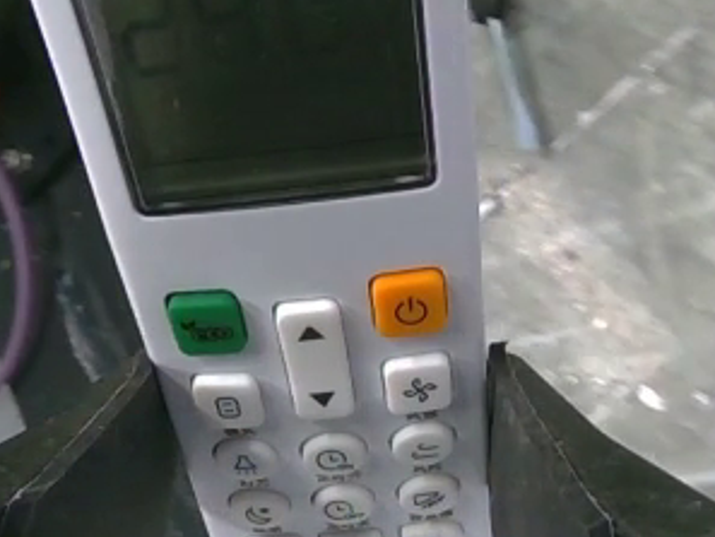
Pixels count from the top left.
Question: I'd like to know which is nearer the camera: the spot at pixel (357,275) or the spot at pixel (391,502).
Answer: spot at pixel (357,275)

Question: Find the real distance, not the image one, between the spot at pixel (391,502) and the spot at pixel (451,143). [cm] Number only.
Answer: 5.7

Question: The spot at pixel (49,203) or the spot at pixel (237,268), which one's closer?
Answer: spot at pixel (237,268)

